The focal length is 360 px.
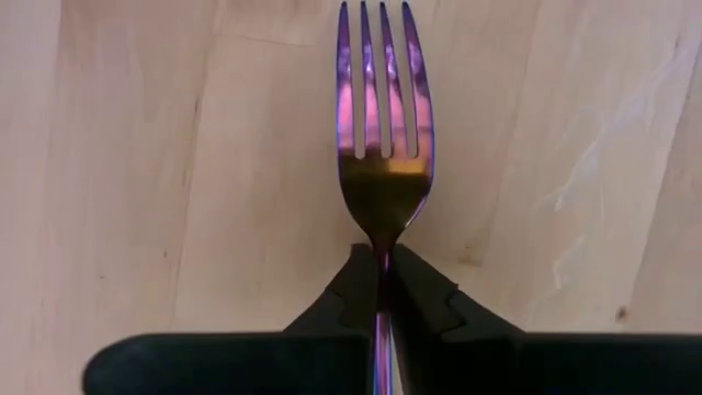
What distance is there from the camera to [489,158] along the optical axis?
4.36 inches

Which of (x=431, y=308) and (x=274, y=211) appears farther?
(x=274, y=211)

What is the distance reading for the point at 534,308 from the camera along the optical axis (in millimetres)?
114

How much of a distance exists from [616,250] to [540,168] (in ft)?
0.118

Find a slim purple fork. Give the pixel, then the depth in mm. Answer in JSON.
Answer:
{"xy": [384, 187], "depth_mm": 97}

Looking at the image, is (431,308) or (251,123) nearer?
(431,308)

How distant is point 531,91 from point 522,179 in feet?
0.088

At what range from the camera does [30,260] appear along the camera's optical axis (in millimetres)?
122

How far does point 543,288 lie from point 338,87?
90mm

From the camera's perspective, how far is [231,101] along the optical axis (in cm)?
11.4

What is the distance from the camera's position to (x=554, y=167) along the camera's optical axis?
0.360ft

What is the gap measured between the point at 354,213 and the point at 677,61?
0.107 m

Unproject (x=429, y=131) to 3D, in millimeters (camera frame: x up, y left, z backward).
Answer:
(19, -21, -98)

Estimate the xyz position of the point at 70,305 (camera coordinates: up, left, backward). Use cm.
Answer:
(-3.7, 9.9, -12.3)

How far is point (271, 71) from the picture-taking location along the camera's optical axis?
0.112 metres

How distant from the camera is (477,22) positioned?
0.352 ft

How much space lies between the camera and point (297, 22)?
110 millimetres
